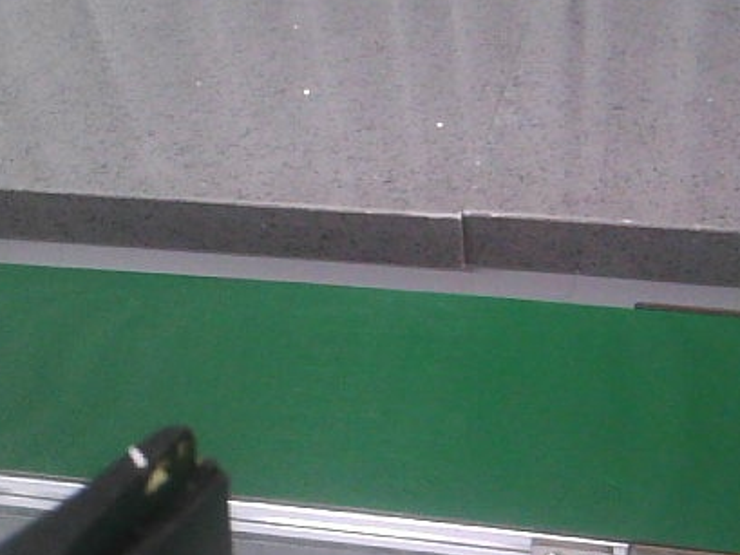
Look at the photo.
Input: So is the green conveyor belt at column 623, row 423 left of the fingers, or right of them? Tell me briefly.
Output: Right, as far as I can tell.
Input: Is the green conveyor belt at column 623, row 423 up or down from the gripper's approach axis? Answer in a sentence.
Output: In gripper coordinates, the vertical direction toward the green conveyor belt at column 623, row 423 is down.
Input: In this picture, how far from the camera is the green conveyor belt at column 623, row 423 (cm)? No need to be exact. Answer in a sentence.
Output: The camera is 42 cm from the green conveyor belt at column 623, row 423.
